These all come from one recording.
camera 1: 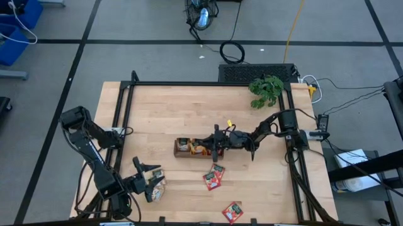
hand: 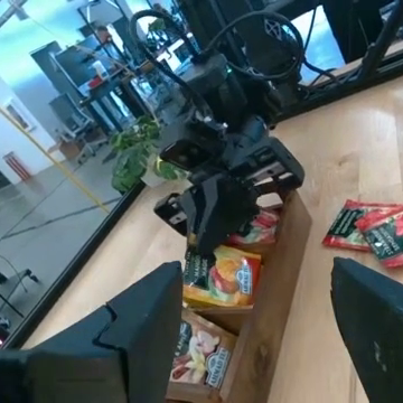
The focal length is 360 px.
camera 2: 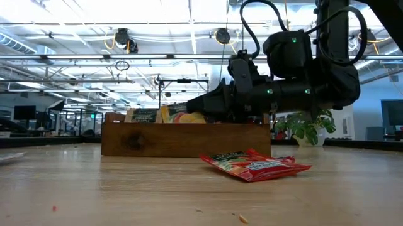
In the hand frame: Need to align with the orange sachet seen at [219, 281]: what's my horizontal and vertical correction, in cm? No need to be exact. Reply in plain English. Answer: Before approaching the orange sachet seen at [219, 281], the arm must first move 1 centimetre left and 13 centimetres down.
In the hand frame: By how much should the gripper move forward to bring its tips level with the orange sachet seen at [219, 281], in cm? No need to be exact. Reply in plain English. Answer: In the gripper's forward direction, the gap from the tips to the orange sachet seen at [219, 281] measures 20 centimetres.
